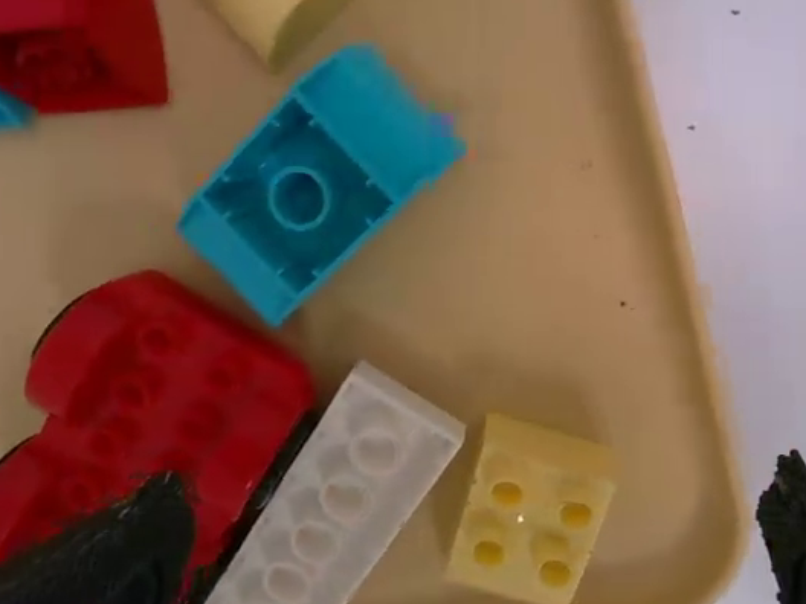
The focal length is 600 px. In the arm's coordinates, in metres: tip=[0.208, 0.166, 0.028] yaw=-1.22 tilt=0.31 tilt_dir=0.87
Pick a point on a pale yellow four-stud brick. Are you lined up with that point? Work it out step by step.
Pale yellow four-stud brick: pixel (533, 514)
Spot straight below the gripper: (506, 379)
Gap right in the picture ≈ 0.009 m
Gap up in the picture ≈ -0.028 m
Picture right, in the arm's axes = (cos(yaw), sin(yaw)) = (cos(-1.22), sin(-1.22)) = (0.344, -0.939)
Picture up, in the arm's axes = (-sin(yaw), cos(yaw)) = (0.939, 0.344)
Move = gap right × picture right + gap up × picture up = 0.009 × (0.344, -0.939) + (-0.028) × (0.939, 0.344) = (-0.023, -0.018) m
New position = tip + move = (0.208, 0.166) + (-0.023, -0.018) = (0.185, 0.148) m
Distance to move = √((-0.023)² + (-0.018)²) = 0.029 m
Lined up (within 0.02 m)? 0.029 ≥ 0.02, so no
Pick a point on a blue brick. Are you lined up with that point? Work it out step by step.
Blue brick: pixel (324, 177)
Spot straight below the gripper: (506, 379)
Gap right in the picture ≈ -0.036 m
Gap up in the picture ≈ 0.052 m
Picture right, in the arm's axes = (cos(yaw), sin(yaw)) = (cos(-1.22), sin(-1.22)) = (0.344, -0.939)
Picture up, in the arm's axes = (-sin(yaw), cos(yaw)) = (0.939, 0.344)
Move = gap right × picture right + gap up × picture up = -0.036 × (0.344, -0.939) + 0.052 × (0.939, 0.344) = (0.036, 0.052) m
New position = tip + move = (0.208, 0.166) + (0.036, 0.052) = (0.244, 0.218) m
Distance to move = √(0.036² + 0.052²) = 0.063 m
Lined up (within 0.02 m)? 0.063 ≥ 0.02, so no
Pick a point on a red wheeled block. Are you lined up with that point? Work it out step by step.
Red wheeled block: pixel (150, 392)
Spot straight below the gripper: (506, 379)
Gap right in the picture ≈ -0.081 m
Gap up in the picture ≈ 0.002 m
Picture right, in the arm's axes = (cos(yaw), sin(yaw)) = (cos(-1.22), sin(-1.22)) = (0.344, -0.939)
Picture up, in the arm's axes = (-sin(yaw), cos(yaw)) = (0.939, 0.344)
Move = gap right × picture right + gap up × picture up = -0.081 × (0.344, -0.939) + 0.002 × (0.939, 0.344) = (-0.026, 0.077) m
New position = tip + move = (0.208, 0.166) + (-0.026, 0.077) = (0.182, 0.243) m
Distance to move = √((-0.026)² + 0.077²) = 0.081 m
Lined up (within 0.02 m)? 0.081 ≥ 0.02, so no
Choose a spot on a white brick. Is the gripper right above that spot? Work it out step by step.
White brick: pixel (324, 520)
Spot straight below the gripper: (506, 379)
Gap right in the picture ≈ -0.045 m
Gap up in the picture ≈ -0.036 m
Picture right, in the arm's axes = (cos(yaw), sin(yaw)) = (cos(-1.22), sin(-1.22)) = (0.344, -0.939)
Picture up, in the arm's axes = (-sin(yaw), cos(yaw)) = (0.939, 0.344)
Move = gap right × picture right + gap up × picture up = -0.045 × (0.344, -0.939) + (-0.036) × (0.939, 0.344) = (-0.049, 0.030) m
New position = tip + move = (0.208, 0.166) + (-0.049, 0.030) = (0.159, 0.196) m
Distance to move = √((-0.049)² + 0.030²) = 0.057 m
Lined up (within 0.02 m)? 0.057 ≥ 0.02, so no
